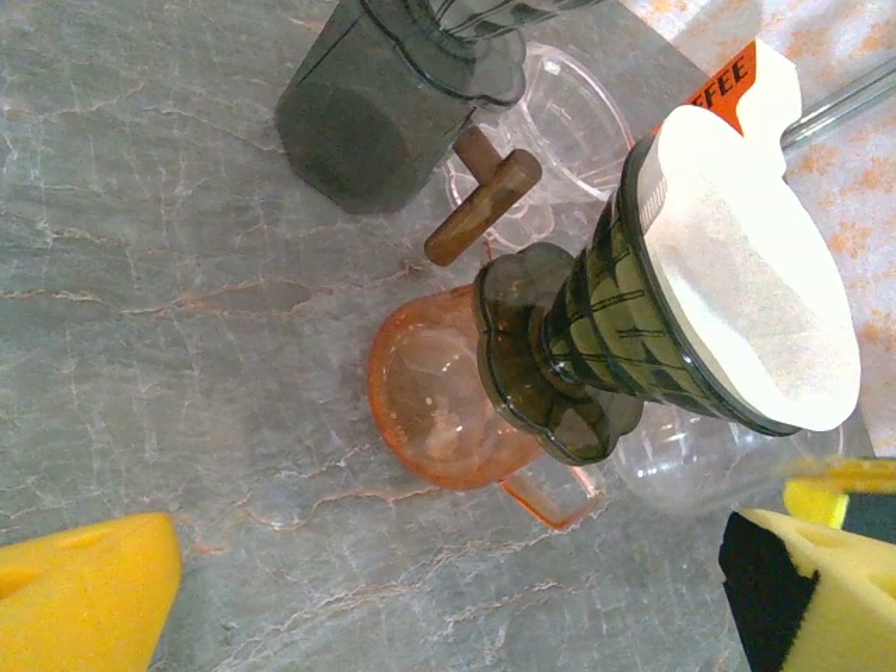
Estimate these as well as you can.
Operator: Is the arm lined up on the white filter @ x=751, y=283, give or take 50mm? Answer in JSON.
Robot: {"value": false}
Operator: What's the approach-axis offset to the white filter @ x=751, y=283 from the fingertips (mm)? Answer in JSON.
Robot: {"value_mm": 76}
